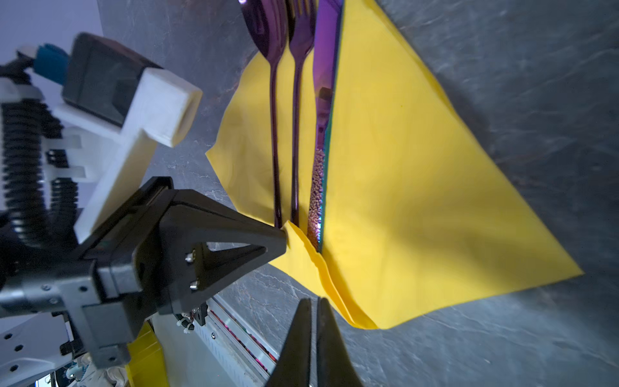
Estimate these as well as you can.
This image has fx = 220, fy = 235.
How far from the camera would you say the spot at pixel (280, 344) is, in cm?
~6.8 centimeters.
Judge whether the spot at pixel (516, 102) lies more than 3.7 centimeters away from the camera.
Yes.
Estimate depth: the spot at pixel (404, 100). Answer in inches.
~4.3 inches.
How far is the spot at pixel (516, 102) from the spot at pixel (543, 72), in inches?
~0.5 inches.
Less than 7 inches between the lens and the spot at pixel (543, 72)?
Yes.
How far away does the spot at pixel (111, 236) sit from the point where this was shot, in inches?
~4.2 inches.
